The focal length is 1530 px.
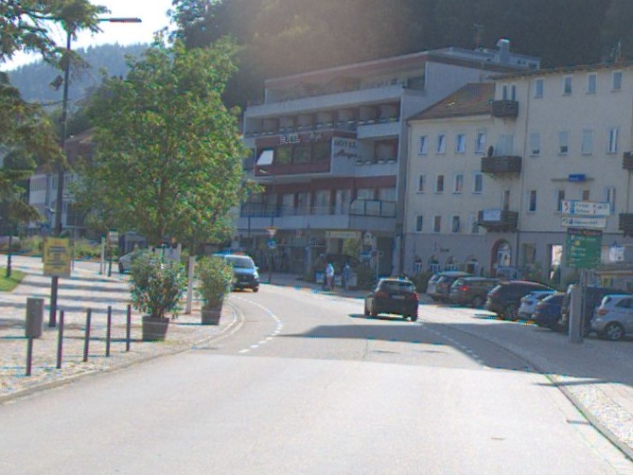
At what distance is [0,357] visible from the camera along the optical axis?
86.7 feet

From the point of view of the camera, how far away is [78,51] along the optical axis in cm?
3044

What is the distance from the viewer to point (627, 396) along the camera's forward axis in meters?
25.9

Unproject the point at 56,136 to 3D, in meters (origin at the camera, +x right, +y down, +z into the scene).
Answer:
(-4.99, -1.85, 30.95)

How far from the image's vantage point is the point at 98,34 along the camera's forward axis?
2940cm

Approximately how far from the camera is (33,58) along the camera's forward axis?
93.8 ft

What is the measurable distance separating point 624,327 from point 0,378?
1275 inches

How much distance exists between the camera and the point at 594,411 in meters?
22.7

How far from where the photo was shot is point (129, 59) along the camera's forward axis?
40.9 meters

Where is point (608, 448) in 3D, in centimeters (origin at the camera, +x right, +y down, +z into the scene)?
(328, 227, 1698)

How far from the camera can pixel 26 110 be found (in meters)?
28.7

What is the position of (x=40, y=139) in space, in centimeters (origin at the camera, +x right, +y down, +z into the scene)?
(-529, -181, 3104)

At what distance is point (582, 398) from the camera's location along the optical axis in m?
24.8
